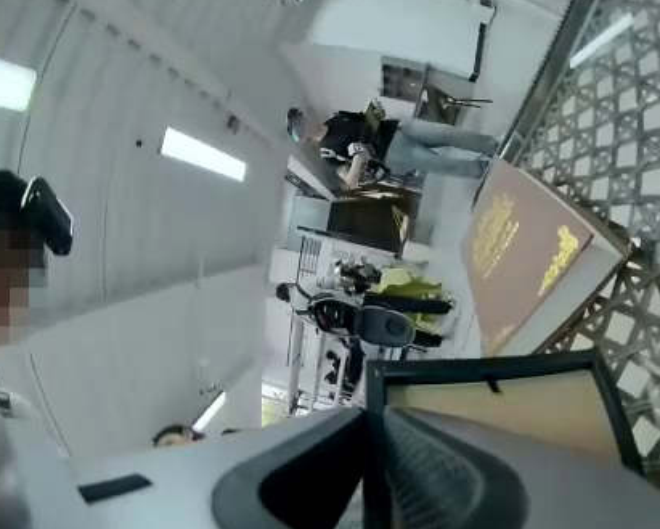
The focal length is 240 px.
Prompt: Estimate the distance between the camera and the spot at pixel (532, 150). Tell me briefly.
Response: Looks like 0.25 metres.

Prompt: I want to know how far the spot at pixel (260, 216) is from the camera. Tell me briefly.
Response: Somewhere near 3.98 metres.

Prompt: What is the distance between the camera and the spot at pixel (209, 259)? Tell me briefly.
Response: It's about 3.00 metres away.

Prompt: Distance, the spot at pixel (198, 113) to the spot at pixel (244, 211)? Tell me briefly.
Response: My estimate is 1.53 metres.

